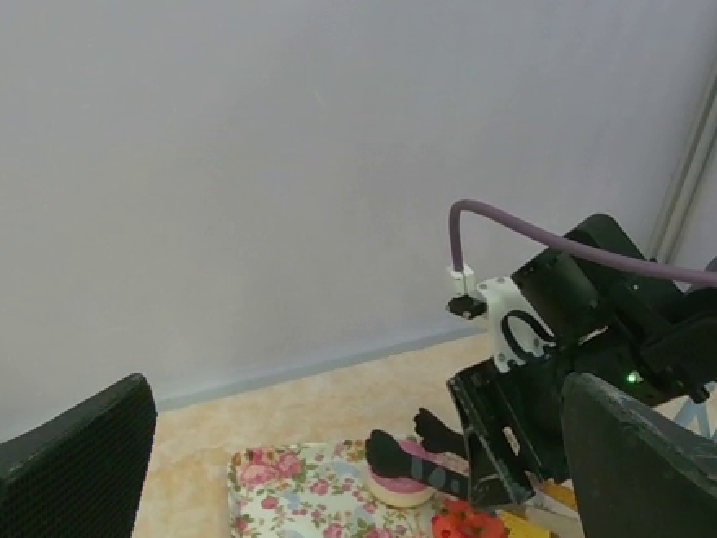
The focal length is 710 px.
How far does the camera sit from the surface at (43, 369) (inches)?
27.1 in
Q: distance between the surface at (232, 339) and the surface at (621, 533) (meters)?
0.685 m
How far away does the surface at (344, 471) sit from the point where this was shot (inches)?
26.7 in
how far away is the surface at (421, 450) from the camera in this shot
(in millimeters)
635 mm
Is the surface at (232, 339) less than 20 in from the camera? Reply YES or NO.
NO
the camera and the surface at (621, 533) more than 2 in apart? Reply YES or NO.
YES
